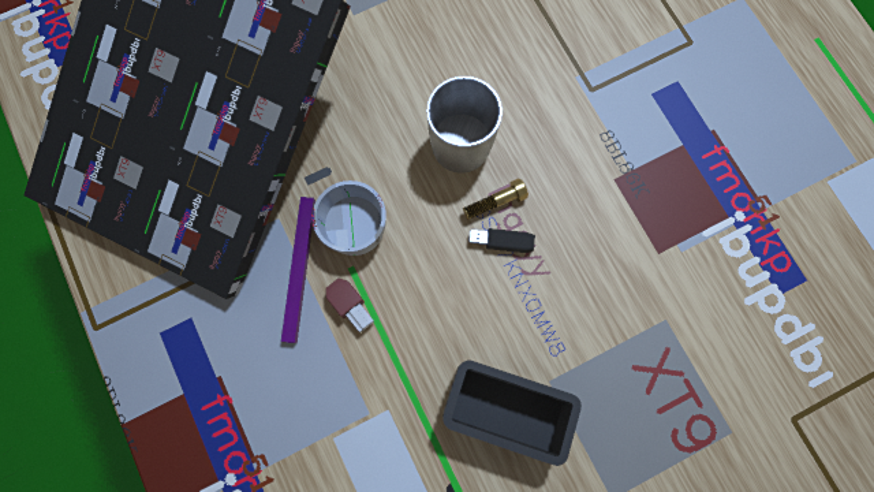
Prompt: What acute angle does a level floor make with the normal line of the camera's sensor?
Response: 77°

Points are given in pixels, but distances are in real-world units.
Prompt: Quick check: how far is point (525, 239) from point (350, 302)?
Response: 12.5 cm

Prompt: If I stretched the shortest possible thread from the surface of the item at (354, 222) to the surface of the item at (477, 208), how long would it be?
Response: 5.4 cm

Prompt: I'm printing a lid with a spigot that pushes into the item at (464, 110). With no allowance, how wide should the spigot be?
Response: 4.5 cm

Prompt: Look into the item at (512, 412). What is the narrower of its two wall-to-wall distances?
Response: 3.2 cm

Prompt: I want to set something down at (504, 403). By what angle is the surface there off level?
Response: 0°

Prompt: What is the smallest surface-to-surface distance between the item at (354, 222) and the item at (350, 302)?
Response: 1.7 cm

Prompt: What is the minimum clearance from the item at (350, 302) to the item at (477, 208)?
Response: 9.0 cm

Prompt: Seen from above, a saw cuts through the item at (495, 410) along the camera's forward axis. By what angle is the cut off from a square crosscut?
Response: 18°

